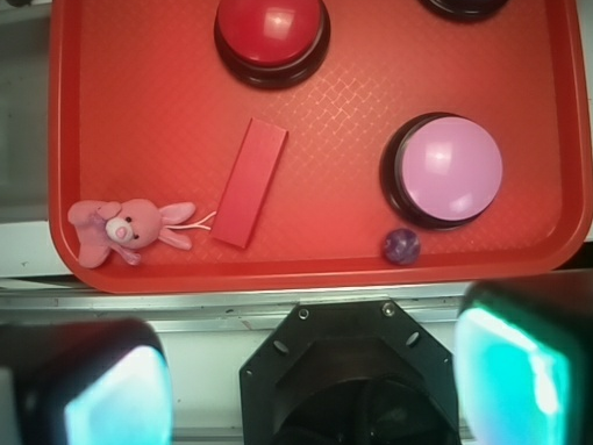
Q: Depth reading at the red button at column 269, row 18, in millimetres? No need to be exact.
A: 256
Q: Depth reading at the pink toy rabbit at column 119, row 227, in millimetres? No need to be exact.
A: 253
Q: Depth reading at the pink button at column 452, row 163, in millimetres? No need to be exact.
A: 256
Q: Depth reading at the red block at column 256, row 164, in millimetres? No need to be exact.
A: 275
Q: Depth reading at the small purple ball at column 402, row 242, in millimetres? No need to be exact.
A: 268
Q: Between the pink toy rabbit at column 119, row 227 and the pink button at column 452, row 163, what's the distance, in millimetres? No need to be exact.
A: 228
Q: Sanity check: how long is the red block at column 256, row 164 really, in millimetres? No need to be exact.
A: 90
